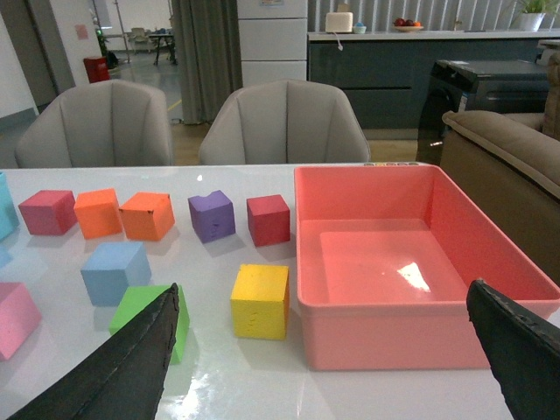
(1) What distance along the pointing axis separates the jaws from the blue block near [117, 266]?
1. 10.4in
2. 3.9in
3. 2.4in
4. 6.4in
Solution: 1
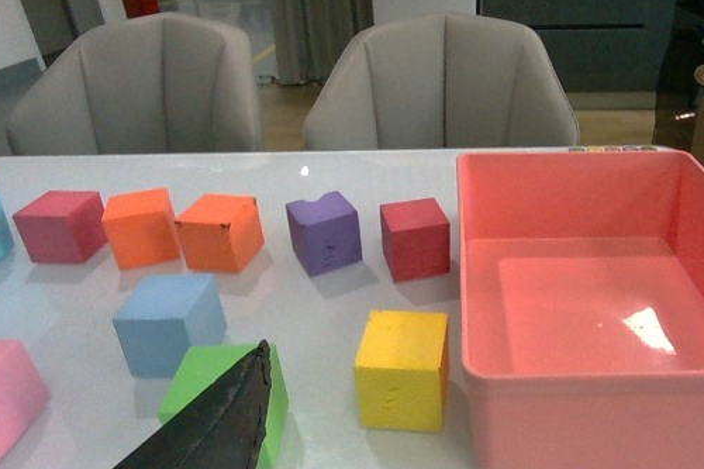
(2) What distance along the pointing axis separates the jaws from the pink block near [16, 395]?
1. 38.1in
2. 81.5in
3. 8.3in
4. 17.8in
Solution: 3
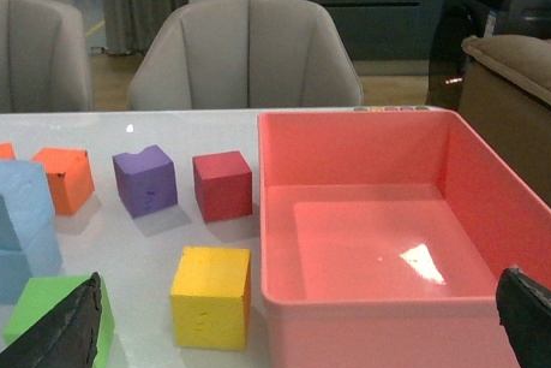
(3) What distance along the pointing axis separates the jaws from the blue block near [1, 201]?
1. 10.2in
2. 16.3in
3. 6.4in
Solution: 1
